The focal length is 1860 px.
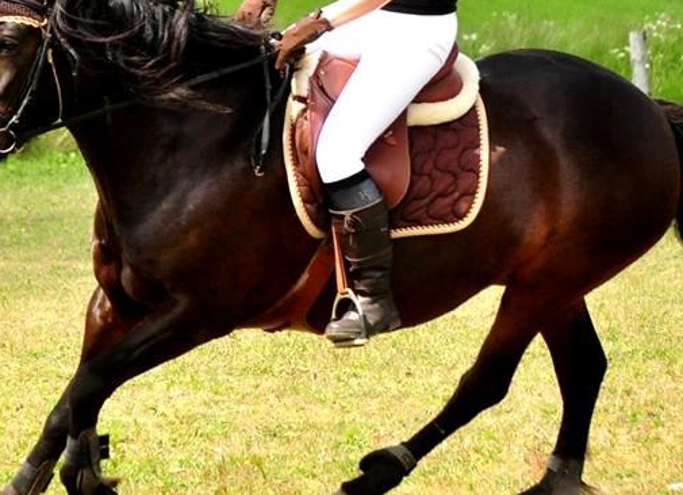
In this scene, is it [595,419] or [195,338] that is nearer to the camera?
[195,338]

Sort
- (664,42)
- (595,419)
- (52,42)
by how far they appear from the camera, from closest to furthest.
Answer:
(52,42)
(595,419)
(664,42)

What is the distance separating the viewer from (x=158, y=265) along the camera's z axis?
6203 millimetres

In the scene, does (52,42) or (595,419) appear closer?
(52,42)

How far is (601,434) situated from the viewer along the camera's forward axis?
8398 mm

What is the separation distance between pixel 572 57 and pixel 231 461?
7.17ft

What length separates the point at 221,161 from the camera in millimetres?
6356

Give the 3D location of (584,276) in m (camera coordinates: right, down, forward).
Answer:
(0.92, 0.11, 7.04)

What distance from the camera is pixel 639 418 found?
8.70 meters

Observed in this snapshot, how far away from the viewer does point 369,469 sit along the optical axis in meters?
6.72

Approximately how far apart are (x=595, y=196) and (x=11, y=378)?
3.99 m

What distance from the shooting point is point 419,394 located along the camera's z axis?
9308 millimetres

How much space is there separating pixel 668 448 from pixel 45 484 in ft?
9.71

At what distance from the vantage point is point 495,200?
6.76 metres

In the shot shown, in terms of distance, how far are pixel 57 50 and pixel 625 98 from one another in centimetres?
227

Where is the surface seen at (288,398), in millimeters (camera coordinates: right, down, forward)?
(-259, 740, 9182)

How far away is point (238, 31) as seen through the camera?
6.47 metres

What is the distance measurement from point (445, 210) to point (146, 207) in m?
1.11

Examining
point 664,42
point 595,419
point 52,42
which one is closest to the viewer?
point 52,42

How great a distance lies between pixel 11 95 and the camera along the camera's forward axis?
19.8ft

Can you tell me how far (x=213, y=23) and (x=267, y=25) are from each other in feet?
0.80

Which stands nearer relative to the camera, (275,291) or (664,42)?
(275,291)

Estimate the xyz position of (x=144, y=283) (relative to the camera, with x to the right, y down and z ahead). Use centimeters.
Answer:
(-66, 12, 628)
